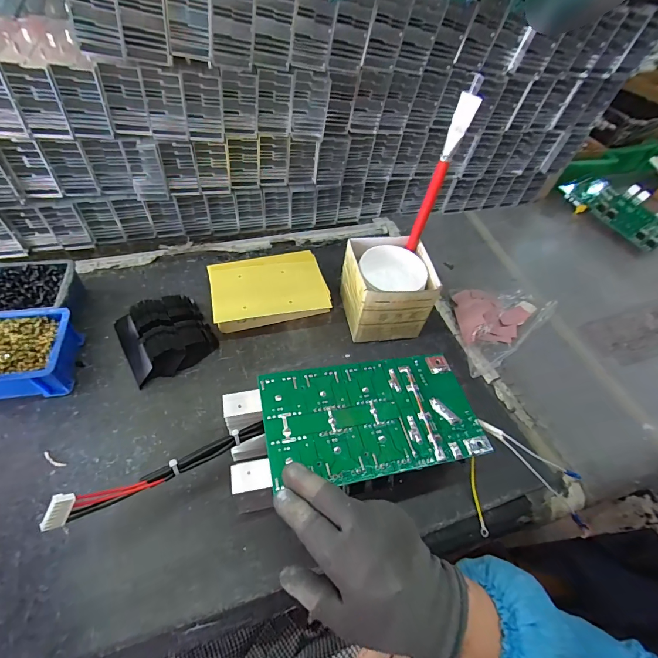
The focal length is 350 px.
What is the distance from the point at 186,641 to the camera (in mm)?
313

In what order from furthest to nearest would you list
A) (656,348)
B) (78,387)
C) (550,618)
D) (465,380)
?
(656,348)
(465,380)
(78,387)
(550,618)

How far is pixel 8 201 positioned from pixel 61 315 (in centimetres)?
22.2

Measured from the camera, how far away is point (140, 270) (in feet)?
1.92

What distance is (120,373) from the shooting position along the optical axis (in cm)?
45.9

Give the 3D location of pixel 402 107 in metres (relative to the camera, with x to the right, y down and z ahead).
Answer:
(0.122, -0.369, 0.584)

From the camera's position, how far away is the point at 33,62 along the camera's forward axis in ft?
1.40

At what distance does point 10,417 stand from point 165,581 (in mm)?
270

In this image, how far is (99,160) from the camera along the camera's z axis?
52.1 cm

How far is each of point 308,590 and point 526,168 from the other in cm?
93.1

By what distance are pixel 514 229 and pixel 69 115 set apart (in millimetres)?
871

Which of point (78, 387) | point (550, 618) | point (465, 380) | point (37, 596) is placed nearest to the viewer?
point (550, 618)

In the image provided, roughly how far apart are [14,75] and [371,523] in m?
0.63

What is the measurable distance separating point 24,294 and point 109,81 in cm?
30.1

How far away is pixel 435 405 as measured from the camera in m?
0.39

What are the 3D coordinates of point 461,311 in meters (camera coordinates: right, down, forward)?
(0.222, -0.030, 0.589)

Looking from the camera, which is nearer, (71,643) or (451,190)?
(71,643)

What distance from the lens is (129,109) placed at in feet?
1.58

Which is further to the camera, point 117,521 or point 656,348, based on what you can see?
point 656,348

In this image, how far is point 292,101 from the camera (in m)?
0.52

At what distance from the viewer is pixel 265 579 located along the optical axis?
34.1 centimetres

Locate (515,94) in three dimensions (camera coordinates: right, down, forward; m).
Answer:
(0.344, -0.432, 0.645)

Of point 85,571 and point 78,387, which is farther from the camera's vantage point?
point 78,387
